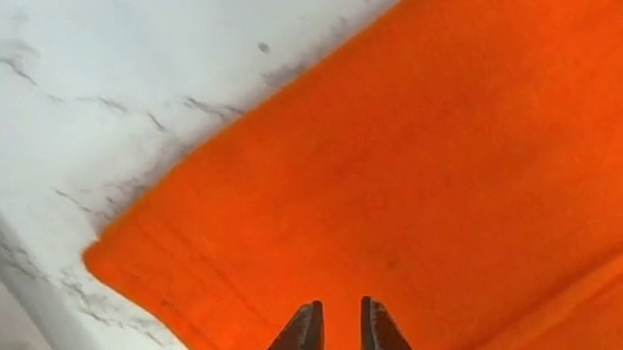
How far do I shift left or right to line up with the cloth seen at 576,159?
About 8.1 cm right, I think.
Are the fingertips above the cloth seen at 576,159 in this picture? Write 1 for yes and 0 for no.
0.
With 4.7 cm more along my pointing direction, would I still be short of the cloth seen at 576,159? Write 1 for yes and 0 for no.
1
